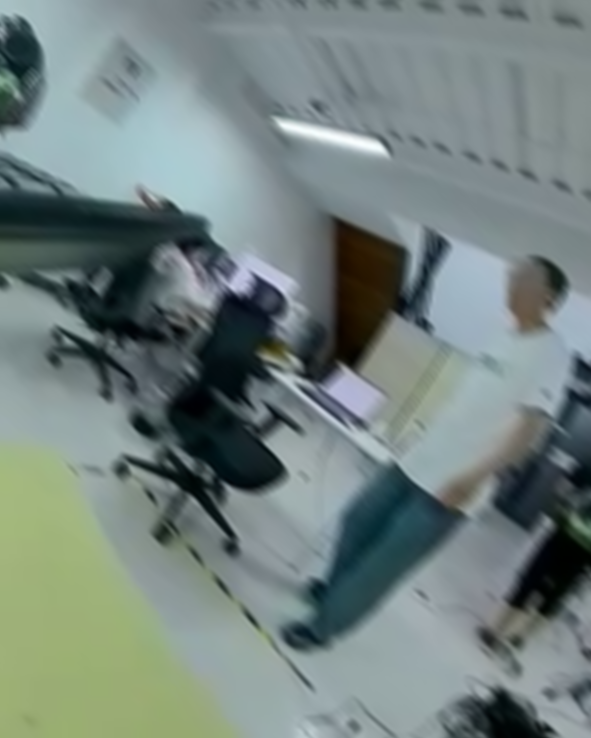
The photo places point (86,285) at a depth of 2.62 m.
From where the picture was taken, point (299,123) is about 3.61 m away.
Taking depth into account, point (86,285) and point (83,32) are 2.15 m apart.
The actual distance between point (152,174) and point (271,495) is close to 3.01 m.
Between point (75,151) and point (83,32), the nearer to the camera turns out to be point (83,32).
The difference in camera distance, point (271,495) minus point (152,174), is -0.50 m.
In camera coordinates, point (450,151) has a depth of 3.57 m.
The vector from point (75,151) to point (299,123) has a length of 2.13 m.
